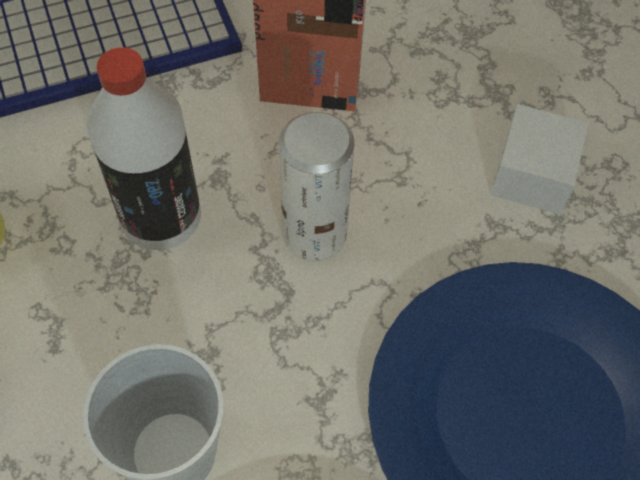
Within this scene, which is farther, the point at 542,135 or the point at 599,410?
the point at 542,135

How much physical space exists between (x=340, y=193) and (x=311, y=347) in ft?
0.413

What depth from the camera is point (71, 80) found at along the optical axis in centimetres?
78.1

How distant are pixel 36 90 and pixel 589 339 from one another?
1.691ft

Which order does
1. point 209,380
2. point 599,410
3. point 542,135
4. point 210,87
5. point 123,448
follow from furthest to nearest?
point 210,87 → point 542,135 → point 599,410 → point 123,448 → point 209,380

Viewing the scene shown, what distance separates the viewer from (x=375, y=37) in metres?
0.831

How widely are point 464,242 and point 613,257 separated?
0.122 meters

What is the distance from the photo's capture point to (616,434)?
639mm

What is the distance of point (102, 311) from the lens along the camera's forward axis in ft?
2.248

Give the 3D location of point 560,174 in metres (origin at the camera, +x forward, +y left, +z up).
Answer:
(0.703, -0.194, 0.053)

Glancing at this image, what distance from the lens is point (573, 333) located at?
2.218 ft

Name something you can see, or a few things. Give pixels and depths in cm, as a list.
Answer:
- can [315, 184]: 60.8 cm
- block [540, 159]: 71.0 cm

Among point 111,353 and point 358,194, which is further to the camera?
point 358,194

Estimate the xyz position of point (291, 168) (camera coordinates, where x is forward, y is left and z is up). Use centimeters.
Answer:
(60.3, 2.0, 4.9)

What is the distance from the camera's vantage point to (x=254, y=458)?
2.067 ft

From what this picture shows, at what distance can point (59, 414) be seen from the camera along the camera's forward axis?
25.34 inches

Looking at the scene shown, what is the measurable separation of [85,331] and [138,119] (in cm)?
18.6

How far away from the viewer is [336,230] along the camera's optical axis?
26.58 inches
